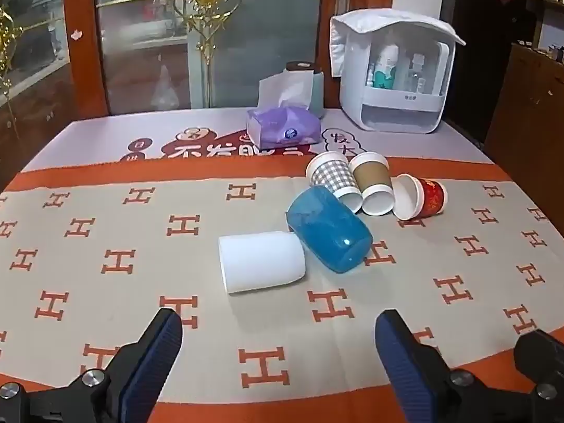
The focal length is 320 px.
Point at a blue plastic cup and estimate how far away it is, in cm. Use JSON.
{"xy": [318, 218], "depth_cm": 39.9}
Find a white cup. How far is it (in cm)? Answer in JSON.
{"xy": [272, 258], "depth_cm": 35.0}
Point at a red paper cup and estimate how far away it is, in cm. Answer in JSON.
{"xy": [419, 197], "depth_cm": 44.8}
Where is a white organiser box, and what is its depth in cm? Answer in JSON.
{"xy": [373, 107], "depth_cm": 72.1}
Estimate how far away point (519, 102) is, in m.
1.712
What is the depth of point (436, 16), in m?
0.713
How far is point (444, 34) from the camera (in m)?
0.605
